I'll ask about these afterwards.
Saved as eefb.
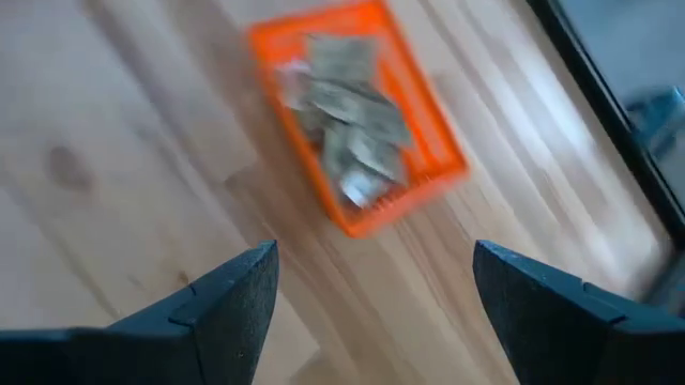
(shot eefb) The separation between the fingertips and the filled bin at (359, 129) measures 17 cm.
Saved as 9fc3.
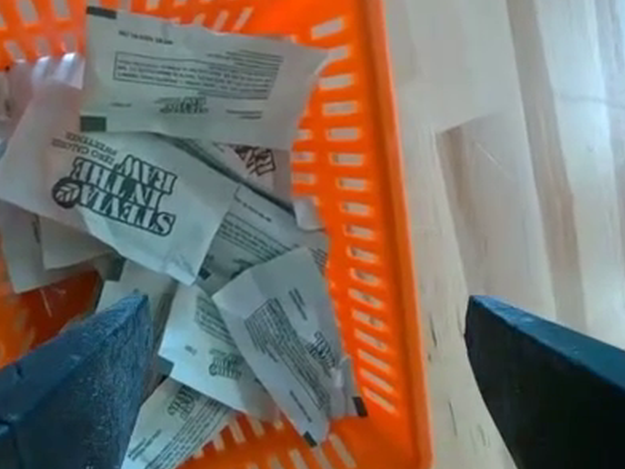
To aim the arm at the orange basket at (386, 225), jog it 2 cm right and 1 cm up.
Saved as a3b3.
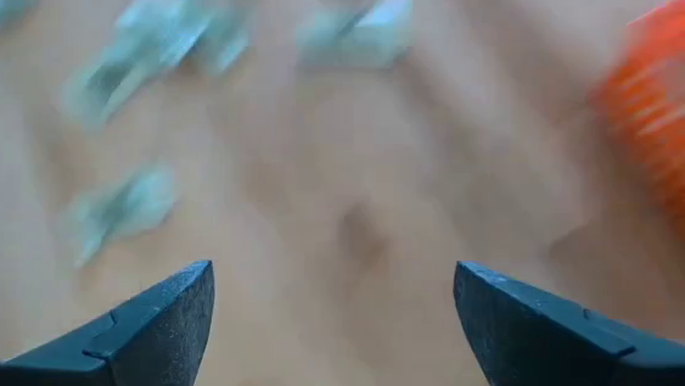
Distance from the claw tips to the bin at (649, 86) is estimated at 17 cm.
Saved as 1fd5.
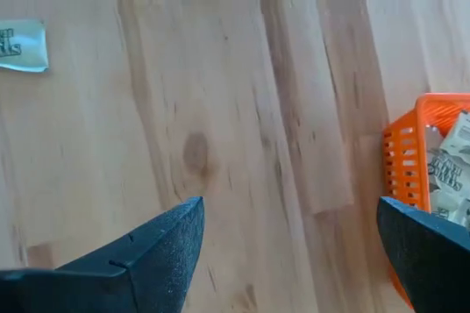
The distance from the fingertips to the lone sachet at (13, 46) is 20 cm.
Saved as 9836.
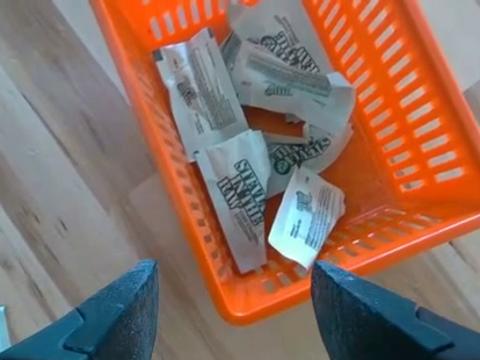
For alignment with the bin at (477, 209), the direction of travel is right.
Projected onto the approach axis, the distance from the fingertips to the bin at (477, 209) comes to 3 cm.
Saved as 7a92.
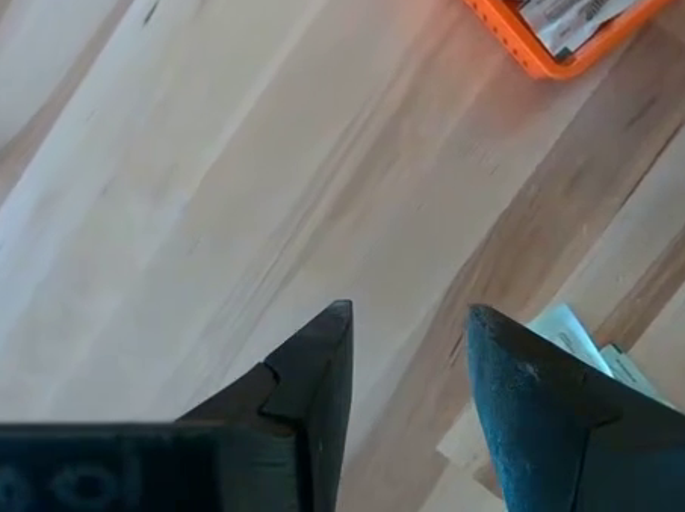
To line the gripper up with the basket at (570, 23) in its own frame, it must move 8 cm up.
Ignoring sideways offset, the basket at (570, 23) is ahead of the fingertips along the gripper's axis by 16 cm.
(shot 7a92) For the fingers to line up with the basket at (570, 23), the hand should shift 8 cm right.
